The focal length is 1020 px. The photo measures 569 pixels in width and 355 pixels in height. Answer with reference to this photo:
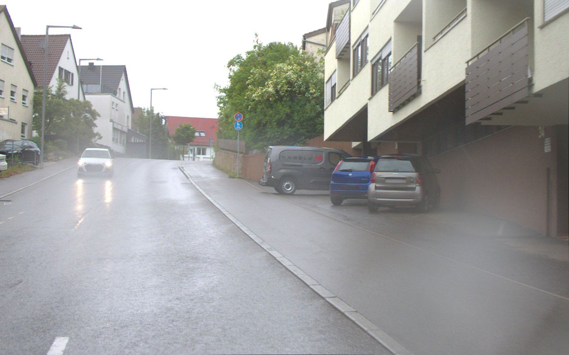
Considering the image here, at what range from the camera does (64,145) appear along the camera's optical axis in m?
77.0

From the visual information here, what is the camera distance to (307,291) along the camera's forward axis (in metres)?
12.0

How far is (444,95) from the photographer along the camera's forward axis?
2347 cm

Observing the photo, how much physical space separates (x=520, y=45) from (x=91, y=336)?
45.4ft

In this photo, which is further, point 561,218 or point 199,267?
point 561,218

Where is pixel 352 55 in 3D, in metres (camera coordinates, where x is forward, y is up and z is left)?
(41.37, 4.81, -2.85)

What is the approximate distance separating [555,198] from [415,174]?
20.7ft

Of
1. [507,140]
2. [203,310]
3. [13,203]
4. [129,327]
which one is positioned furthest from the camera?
[13,203]

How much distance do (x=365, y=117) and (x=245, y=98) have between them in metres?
15.8

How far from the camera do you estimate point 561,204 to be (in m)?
20.5

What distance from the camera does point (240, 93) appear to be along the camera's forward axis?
5543 centimetres

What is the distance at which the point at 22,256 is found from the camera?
15.8 m

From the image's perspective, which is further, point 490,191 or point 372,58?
point 372,58

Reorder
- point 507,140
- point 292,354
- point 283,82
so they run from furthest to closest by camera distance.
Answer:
point 283,82 > point 507,140 > point 292,354

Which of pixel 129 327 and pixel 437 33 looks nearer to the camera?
pixel 129 327

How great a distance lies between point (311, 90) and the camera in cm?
5071

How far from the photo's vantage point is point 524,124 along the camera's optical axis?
2005cm

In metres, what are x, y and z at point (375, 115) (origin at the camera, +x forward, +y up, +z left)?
(33.48, 1.91, -3.07)

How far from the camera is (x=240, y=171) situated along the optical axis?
55.6 m

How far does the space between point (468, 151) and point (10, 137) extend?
39.3 metres

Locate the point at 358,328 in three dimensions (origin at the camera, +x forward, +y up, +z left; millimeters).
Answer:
(9421, -1423, -700)

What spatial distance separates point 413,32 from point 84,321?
2099cm

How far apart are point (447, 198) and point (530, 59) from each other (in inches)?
482
